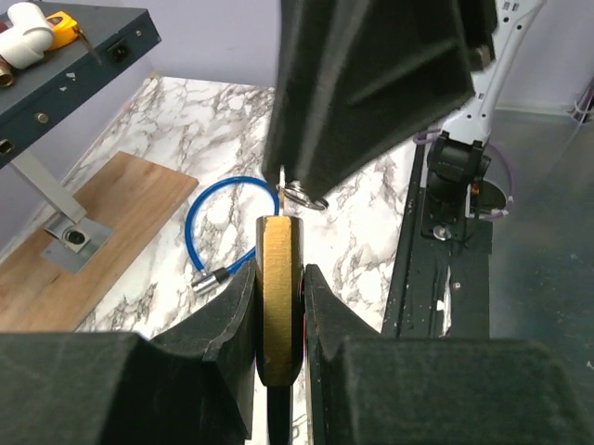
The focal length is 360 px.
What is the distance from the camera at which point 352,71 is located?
0.409 ft

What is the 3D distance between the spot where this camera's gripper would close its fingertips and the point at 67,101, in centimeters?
41.9

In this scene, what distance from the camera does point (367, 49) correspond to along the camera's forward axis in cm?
12.4

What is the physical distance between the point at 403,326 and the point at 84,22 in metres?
0.616

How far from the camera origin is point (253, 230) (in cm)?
65.9

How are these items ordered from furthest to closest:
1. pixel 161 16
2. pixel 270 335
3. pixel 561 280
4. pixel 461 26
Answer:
pixel 161 16 → pixel 561 280 → pixel 461 26 → pixel 270 335

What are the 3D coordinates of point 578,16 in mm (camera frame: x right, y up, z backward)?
(489, 369, -632)

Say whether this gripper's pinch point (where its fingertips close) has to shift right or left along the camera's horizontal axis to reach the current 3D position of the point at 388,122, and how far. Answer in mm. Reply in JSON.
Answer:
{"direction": "right", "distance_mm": 41}

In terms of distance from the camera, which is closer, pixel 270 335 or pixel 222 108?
pixel 270 335

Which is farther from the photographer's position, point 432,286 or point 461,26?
point 432,286

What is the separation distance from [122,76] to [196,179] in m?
0.410

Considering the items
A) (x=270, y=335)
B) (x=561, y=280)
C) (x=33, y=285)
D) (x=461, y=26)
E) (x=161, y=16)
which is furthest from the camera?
(x=161, y=16)

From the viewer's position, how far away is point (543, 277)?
0.554 metres

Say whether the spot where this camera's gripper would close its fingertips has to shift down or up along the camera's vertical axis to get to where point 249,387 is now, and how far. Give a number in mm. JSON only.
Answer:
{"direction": "down", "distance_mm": 23}

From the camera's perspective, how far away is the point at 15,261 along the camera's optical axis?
65.7 centimetres

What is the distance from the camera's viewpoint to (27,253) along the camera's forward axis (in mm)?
664

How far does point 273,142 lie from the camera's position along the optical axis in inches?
5.80

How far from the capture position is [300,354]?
0.355ft

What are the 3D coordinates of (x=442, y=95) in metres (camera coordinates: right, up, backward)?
(0.057, 0.052, -0.144)

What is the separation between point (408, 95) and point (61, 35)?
0.482 metres

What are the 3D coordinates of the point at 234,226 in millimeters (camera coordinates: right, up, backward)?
(-120, 0, -669)

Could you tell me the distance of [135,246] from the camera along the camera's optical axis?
2.141ft

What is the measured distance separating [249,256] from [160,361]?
576 mm

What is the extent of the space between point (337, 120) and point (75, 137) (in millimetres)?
869

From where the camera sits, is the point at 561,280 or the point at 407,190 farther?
the point at 407,190

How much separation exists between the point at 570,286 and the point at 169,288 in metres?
0.631

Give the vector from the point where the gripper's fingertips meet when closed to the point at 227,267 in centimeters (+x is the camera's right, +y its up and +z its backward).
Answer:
(-11.3, -4.9, -45.5)
